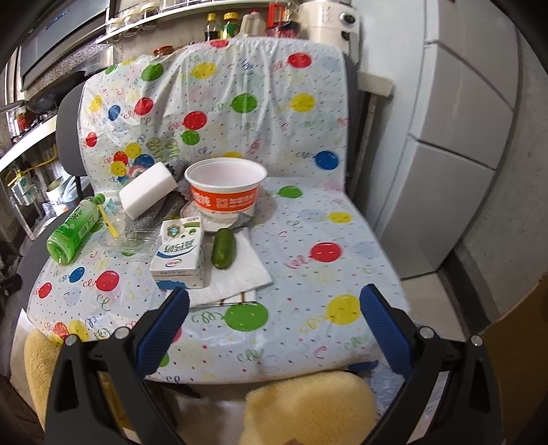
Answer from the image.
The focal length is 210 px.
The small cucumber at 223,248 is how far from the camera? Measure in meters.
0.289
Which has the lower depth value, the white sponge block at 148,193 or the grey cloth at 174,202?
white sponge block
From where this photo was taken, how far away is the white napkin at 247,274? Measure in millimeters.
278
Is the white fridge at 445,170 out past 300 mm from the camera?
Yes.
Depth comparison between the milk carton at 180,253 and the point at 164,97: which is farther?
point at 164,97
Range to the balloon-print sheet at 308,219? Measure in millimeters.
385
